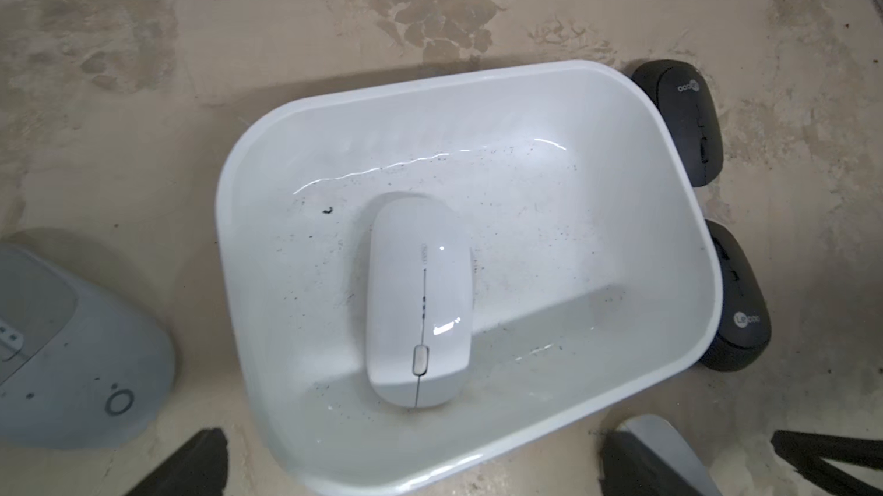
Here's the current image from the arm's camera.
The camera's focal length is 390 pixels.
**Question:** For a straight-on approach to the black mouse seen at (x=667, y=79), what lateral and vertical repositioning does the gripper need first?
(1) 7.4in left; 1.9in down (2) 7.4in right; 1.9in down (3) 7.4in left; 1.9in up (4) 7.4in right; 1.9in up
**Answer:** (4) 7.4in right; 1.9in up

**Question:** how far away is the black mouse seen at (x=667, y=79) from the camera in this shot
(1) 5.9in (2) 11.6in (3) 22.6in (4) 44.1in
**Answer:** (2) 11.6in

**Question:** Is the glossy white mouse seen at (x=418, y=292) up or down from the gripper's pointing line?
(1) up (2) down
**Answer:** (2) down

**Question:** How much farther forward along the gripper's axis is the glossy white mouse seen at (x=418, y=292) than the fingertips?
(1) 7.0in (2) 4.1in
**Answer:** (2) 4.1in

